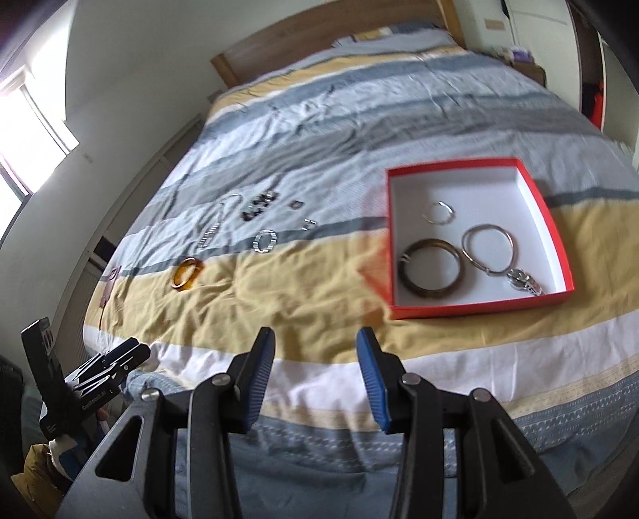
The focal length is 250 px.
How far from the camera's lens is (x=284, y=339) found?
0.892ft

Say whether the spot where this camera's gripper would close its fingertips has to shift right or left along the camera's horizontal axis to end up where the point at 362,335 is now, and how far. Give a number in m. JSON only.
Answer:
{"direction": "right", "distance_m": 0.020}

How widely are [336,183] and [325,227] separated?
104mm

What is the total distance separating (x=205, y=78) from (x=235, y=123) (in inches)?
44.18

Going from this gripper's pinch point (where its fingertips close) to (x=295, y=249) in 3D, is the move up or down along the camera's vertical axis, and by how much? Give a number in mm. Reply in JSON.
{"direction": "up", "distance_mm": 65}

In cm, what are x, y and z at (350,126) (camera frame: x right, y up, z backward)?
(8.5, 34.8, -52.4)

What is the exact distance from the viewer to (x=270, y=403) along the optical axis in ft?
0.768

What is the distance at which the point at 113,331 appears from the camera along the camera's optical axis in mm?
465

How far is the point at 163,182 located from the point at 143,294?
57.95 inches

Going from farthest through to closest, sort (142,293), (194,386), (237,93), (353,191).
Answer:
(237,93), (142,293), (353,191), (194,386)

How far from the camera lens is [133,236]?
2.367 feet

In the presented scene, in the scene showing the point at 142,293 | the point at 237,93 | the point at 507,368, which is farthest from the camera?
the point at 237,93

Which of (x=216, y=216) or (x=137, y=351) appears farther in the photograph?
(x=216, y=216)

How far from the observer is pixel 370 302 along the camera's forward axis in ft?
0.863

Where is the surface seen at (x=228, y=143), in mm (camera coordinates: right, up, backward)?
(-353, 504, -850)

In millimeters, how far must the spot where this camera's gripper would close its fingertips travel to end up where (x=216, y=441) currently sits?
85

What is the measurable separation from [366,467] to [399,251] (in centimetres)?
24.3

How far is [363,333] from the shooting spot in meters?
0.108

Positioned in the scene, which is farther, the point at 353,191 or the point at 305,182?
the point at 305,182

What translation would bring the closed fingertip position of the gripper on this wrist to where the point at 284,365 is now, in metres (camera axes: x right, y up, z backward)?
(-0.036, -0.072, -0.130)

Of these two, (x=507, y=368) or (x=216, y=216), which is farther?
(x=216, y=216)

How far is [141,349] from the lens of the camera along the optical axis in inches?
8.41

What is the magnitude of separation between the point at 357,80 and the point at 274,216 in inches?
31.87

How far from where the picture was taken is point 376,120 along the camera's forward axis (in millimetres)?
497

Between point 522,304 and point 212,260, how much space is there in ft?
1.535

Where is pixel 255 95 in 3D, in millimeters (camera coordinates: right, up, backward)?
(-375, 1064, -1198)

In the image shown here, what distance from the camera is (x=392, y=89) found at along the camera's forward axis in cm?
60.1
